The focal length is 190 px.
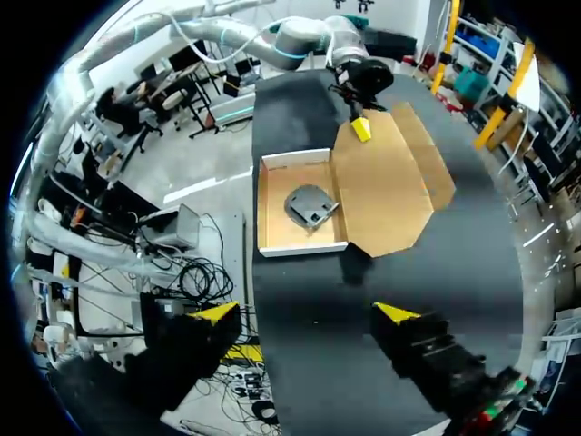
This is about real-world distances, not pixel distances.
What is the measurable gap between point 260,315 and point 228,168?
1370 millimetres

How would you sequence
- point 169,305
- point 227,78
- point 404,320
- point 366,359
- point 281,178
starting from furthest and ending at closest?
point 227,78
point 169,305
point 281,178
point 366,359
point 404,320

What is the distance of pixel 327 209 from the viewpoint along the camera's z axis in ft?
1.121

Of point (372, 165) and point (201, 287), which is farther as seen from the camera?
point (201, 287)

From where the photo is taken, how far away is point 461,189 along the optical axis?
0.352m

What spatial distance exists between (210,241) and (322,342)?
1018 mm

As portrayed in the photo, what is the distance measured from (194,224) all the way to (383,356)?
3.893ft

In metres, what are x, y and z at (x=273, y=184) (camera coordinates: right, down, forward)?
(-0.063, -0.101, 0.388)

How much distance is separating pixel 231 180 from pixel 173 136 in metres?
1.365

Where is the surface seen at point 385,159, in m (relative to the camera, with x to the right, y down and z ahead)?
(0.128, -0.115, 0.263)

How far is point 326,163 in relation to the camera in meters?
0.391

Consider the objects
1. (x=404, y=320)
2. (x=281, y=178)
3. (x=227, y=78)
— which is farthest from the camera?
(x=227, y=78)

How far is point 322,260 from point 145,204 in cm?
152.6

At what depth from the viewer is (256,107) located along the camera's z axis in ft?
1.630

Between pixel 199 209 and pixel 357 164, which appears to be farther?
pixel 199 209

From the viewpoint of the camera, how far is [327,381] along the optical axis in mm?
259

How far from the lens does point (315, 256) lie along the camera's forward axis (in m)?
0.334

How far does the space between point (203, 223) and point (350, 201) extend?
1.099 meters

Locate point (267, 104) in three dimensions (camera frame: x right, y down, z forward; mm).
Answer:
(-115, -410, 497)

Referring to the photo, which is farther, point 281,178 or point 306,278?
point 281,178

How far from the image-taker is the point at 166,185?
1.438 m

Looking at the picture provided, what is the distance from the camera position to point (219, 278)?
3.259 feet

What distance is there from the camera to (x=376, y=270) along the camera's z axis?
316 mm
